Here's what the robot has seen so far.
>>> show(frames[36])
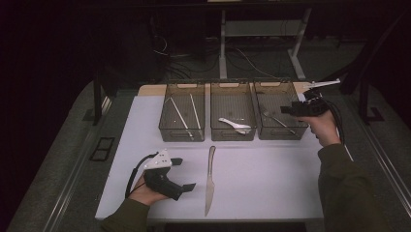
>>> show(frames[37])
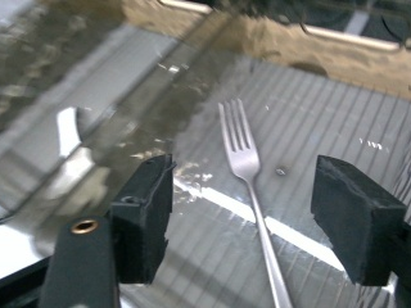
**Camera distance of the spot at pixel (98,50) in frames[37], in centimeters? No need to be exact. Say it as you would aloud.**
Thirty-four centimetres.

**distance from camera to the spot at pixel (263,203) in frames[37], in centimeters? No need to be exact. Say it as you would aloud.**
Twenty centimetres.

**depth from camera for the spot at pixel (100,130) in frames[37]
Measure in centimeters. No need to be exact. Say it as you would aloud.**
Seventeen centimetres.

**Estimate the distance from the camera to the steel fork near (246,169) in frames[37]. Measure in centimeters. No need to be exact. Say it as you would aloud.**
Twenty-two centimetres.

